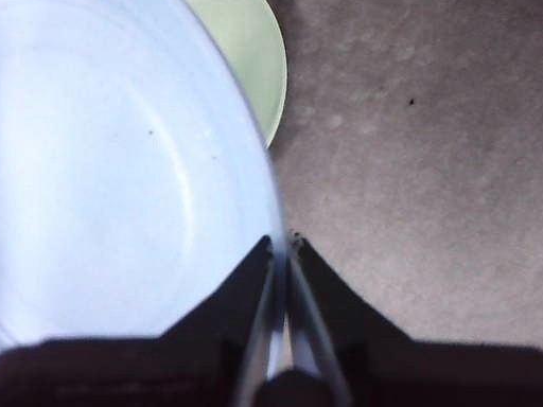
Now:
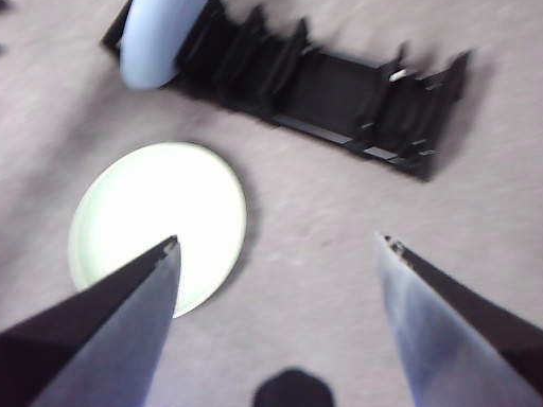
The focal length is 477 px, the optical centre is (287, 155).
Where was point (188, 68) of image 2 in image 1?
out of view
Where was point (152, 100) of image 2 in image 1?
out of view
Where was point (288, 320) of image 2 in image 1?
[355, 208]
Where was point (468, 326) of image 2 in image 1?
on the gripper
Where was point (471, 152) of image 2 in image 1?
out of view
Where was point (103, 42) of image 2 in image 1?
out of view
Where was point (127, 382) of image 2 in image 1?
on the gripper
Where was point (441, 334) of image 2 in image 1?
on the gripper
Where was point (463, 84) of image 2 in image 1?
out of view
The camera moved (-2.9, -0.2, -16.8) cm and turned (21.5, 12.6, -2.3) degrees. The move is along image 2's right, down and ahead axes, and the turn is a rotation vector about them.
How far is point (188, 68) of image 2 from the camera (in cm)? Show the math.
Same point in image 1: out of view, so can't triangulate
Depth ~ 55.5 cm
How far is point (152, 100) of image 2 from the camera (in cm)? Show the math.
Same point in image 1: out of view, so can't triangulate
Depth ~ 61.6 cm
